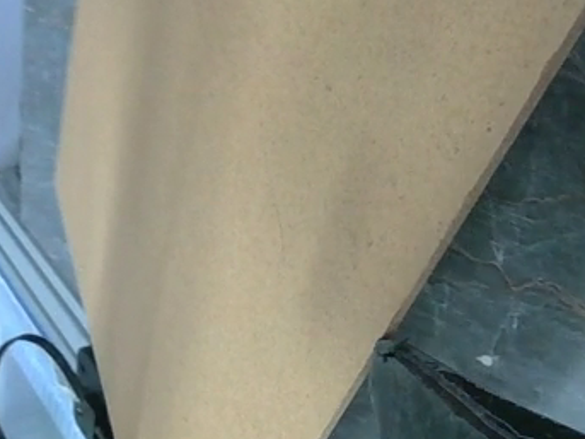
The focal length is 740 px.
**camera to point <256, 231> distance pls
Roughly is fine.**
Around 8 inches.

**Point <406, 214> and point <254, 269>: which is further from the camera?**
That's point <254, 269>.

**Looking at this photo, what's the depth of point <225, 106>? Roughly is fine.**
Somewhere near 9 inches.

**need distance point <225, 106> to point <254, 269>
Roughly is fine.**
Roughly 2 inches.

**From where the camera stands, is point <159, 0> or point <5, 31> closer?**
The nearer one is point <159, 0>.

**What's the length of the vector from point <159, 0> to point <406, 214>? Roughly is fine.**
Looks like 7 inches.

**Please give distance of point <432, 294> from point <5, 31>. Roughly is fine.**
Estimated: 17 inches.

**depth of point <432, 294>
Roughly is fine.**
10 inches from the camera.

